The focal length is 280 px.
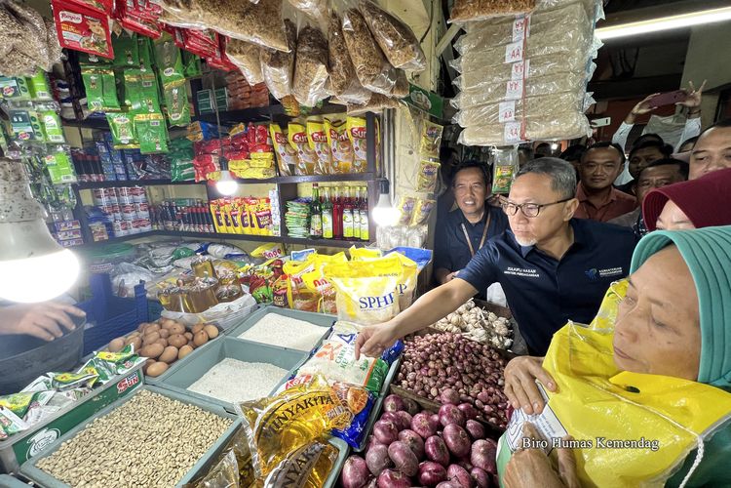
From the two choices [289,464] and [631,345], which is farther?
[289,464]

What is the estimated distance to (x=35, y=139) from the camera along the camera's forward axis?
2.20 meters

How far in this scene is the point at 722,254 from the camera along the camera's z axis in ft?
1.50

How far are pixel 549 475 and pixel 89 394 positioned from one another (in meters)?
1.76

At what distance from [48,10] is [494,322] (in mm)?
4673

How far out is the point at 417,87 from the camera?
1.90 meters

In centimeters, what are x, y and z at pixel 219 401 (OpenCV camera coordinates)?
(-69, 75, 132)

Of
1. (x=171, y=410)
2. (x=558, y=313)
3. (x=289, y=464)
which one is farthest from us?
(x=558, y=313)

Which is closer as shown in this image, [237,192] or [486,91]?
[486,91]

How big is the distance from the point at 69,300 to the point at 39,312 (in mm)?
864

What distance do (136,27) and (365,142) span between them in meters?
1.54

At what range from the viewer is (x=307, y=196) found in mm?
3145

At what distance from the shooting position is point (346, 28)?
1.22 meters

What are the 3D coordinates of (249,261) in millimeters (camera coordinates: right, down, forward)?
(-1435, 210, 3434)

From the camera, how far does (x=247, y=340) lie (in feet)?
5.76

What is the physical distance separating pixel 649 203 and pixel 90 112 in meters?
3.93

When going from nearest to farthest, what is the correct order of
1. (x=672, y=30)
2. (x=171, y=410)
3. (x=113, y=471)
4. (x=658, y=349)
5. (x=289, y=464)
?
(x=658, y=349), (x=289, y=464), (x=113, y=471), (x=171, y=410), (x=672, y=30)

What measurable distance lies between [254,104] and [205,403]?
8.53ft

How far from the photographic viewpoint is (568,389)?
0.66 meters

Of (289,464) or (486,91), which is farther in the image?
(486,91)

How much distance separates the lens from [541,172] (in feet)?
4.90

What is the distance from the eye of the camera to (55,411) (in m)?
1.14

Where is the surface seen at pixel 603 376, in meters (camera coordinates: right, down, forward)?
(0.62, 0.34, 0.73)
